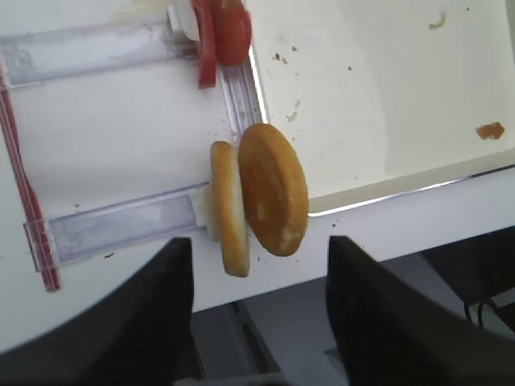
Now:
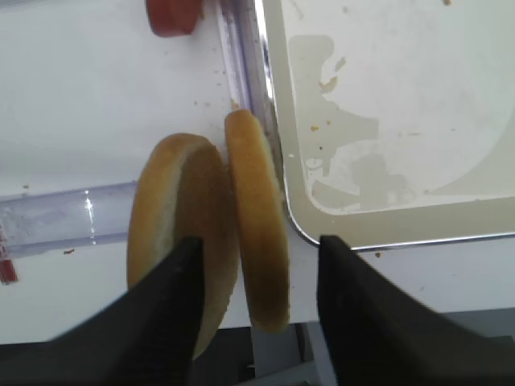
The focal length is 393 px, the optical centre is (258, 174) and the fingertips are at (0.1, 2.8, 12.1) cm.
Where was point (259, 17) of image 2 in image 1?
[255, 76]
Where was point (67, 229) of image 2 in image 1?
[109, 236]
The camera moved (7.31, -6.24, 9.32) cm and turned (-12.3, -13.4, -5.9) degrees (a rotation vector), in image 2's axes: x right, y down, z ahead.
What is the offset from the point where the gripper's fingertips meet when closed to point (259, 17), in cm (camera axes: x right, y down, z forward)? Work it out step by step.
Same point in image 1: (255, 76)
Lens distortion: small
Corrected for the turn = (255, 76) rotated by (12.3, 13.4, 5.9) degrees = (369, -20)
Parallax in x = 369 - 259 = 110 px
Pixels from centre = 369 - 258 = 111 px
Depth = (focal length · move right - pixels from centre · move ahead) / parallax = (393 · 7.31 - 111 · 9.32) / 110 = (2872.83 - 1034.52) / 110 = 1838.31 / 110 = 16.7 cm
Right of the camera = (x - centre x) · depth / focal length = (259 - 258) · 16.7 / 393 = 0.0 cm
Down from the camera = (y - centre y) · depth / focal length = (17 - 174) · 16.7 / 393 = -6.7 cm
From the fingertips = (right, down, depth) - fingertips = (0.0, -6.7, 16.7) - (0.1, 2.8, 12.1) = (-0.1, -9.5, 4.6) cm
Would the fingertips close on that exact spot? no
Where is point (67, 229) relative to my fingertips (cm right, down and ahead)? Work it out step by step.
Same point in image 1: (109, 236)
Lens distortion: small
Corrected for the turn = (109, 236) rotated by (12.3, 13.4, 5.9) degrees = (207, 140)
Parallax in x = 207 - 67 = 140 px
Pixels from centre = 207 - 258 = -51 px
Depth = (focal length · move right - pixels from centre · move ahead) / parallax = (393 · 7.31 - (-51) · 9.32) / 140 = (2872.83 - (-475.32)) / 140 = 3348.15 / 140 = 23.9 cm
Right of the camera = (x - centre x) · depth / focal length = (67 - 258) · 23.9 / 393 = -11.6 cm
Down from the camera = (y - centre y) · depth / focal length = (229 - 174) · 23.9 / 393 = 3.3 cm
From the fingertips = (right, down, depth) - fingertips = (-11.6, 3.3, 23.9) - (0.1, 2.8, 12.1) = (-11.7, 0.5, 11.8) cm
Would the fingertips close on that exact spot? no
